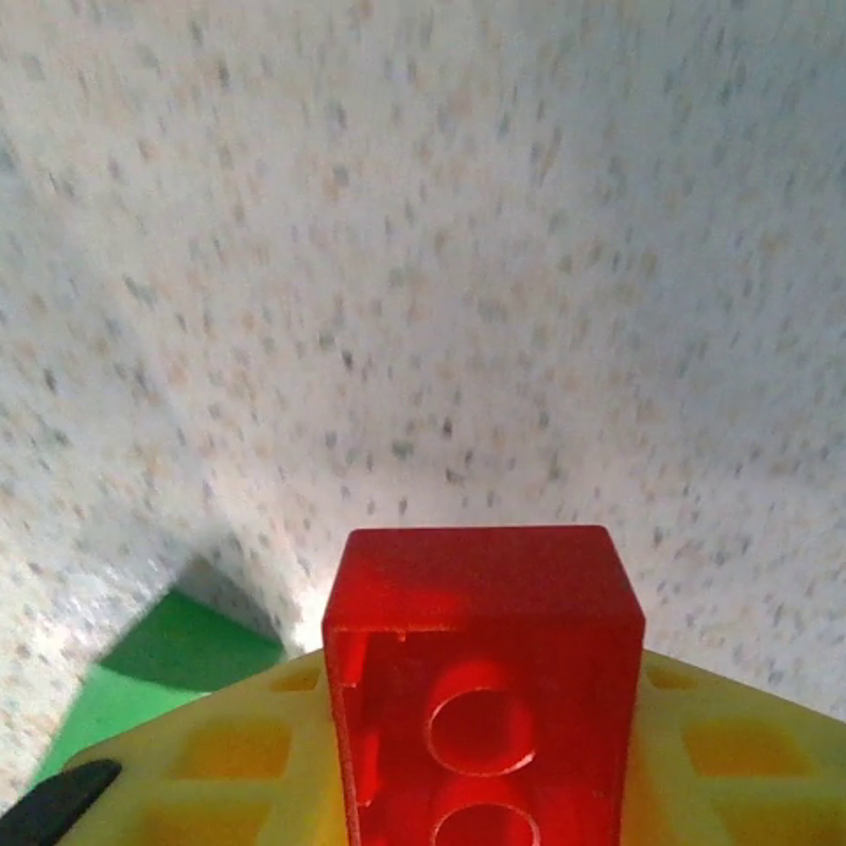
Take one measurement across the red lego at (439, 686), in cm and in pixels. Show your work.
Physical size: about 3.0 cm
Opposite edges: (330, 686), (635, 686)
Apparent size = 635 - 330 = 305 px
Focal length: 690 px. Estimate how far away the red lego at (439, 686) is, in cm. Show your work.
Distance from the camera = focal length * physical size / apparent size = 690 * 3.0 / 305 = 6.8 cm
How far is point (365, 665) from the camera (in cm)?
6.7
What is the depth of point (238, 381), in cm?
13.8
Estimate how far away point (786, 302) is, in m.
0.138
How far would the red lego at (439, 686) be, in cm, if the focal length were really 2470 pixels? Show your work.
Distance from the camera = focal length * physical size / apparent size = 2470 * 3.0 / 305 = 24.3 cm
